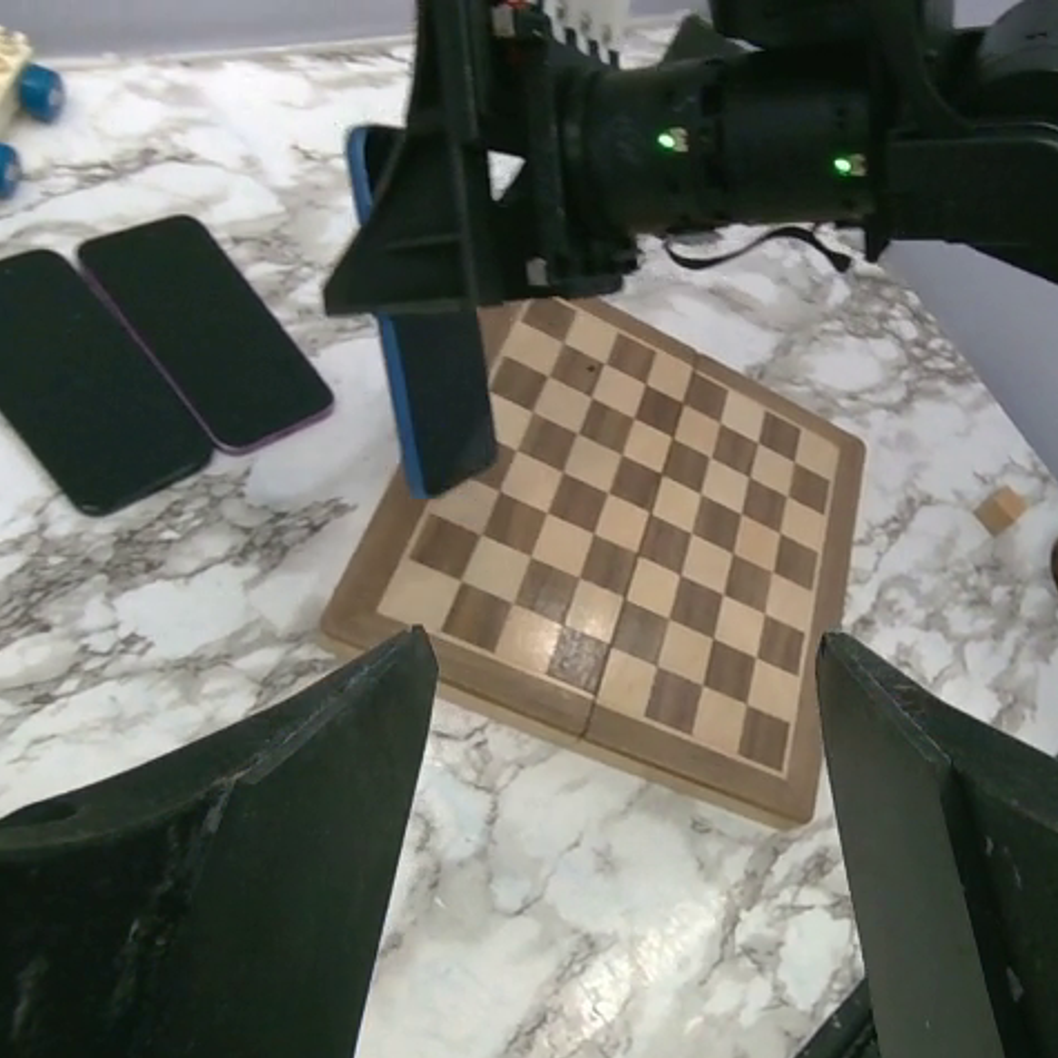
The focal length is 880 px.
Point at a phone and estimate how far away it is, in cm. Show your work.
Position in the image: (59, 366)
Edge pixels: (9, 422), (126, 330)
Apparent size = sqrt((126 - 9)^2 + (422 - 330)^2) = 149 px
Physical size: about 7.4 cm
Distance from the camera = focal length * physical size / apparent size = 880 * 7.4 / 149 = 43.7 cm
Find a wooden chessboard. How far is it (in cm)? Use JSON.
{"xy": [627, 591], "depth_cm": 50.3}
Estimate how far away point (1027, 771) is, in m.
0.088
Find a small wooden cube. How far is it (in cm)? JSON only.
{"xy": [1003, 506], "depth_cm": 68.7}
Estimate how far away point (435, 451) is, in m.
0.365
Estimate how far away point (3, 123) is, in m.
0.474
